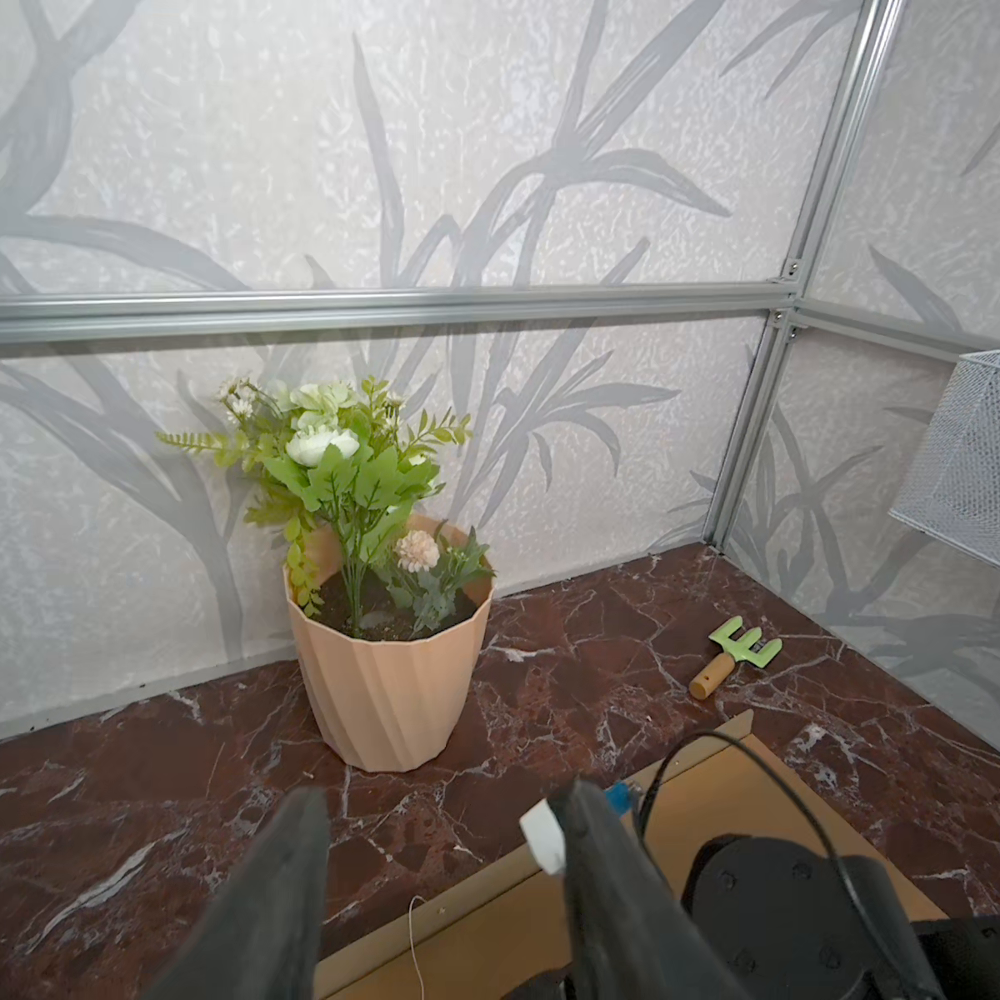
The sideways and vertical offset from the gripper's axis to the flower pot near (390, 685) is 4.4 centimeters to the left and 25.7 centimeters down.
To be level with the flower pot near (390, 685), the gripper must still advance 29.2 centimeters.
